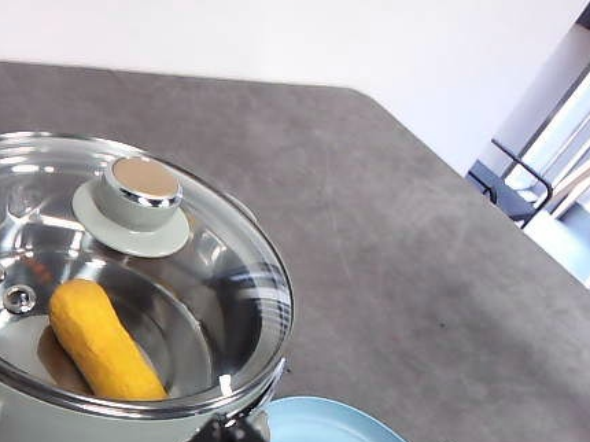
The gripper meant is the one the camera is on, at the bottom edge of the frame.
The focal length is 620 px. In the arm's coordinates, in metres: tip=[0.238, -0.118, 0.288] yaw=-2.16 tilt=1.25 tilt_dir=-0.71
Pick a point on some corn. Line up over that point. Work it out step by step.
Corn: at (104, 341)
Going straight down, the gripper lands: below the picture
Error right in the picture ≈ -0.017 m
Error up in the picture ≈ 0.214 m
Picture right, in the arm's axes = (cos(yaw), sin(yaw)) = (cos(-2.16), sin(-2.16)) = (-0.556, -0.831)
Picture up, in the arm's axes = (-sin(yaw), cos(yaw)) = (0.831, -0.556)
Move = error right × picture right + error up × picture up = -0.017 × (-0.556, -0.831) + 0.214 × (0.831, -0.556) = (0.187, -0.105) m
New position = tip + move = (0.238, -0.118) + (0.187, -0.105) = (0.425, -0.223) m
Length of the move = √(0.187² + (-0.105)²) = 0.214 m
Lined up already (within 0.02 m)? 0.214 ≥ 0.02, so no
